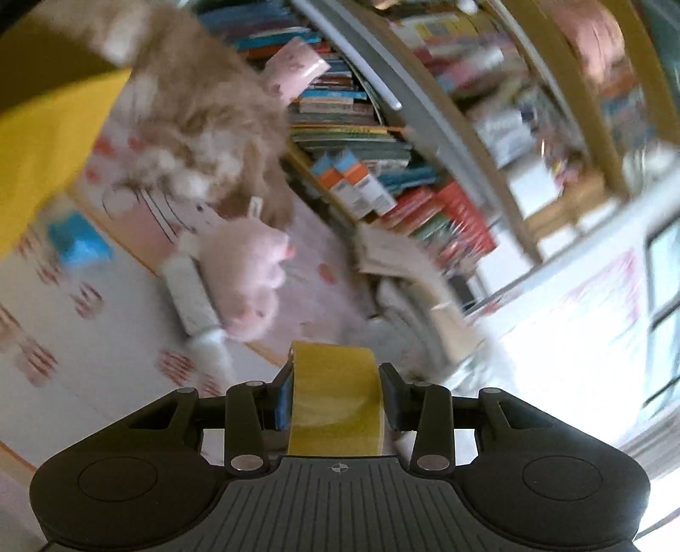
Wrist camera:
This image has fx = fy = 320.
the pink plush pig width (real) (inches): 3
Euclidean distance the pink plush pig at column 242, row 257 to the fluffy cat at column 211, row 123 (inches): 8
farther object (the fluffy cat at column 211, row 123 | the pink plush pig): fluffy cat
